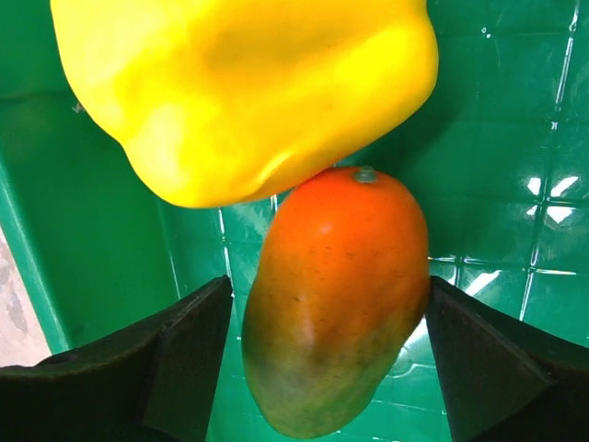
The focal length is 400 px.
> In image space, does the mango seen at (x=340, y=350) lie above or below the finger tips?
In the photo, the mango seen at (x=340, y=350) is below the finger tips.
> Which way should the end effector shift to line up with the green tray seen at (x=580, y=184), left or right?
Right!
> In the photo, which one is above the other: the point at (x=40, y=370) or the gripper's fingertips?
The gripper's fingertips appear above the point at (x=40, y=370) in the photo.
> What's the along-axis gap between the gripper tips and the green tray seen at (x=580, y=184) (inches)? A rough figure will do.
1 in from the fingertips.
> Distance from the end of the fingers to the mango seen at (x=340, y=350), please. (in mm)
Around 37 mm to the mango seen at (x=340, y=350).
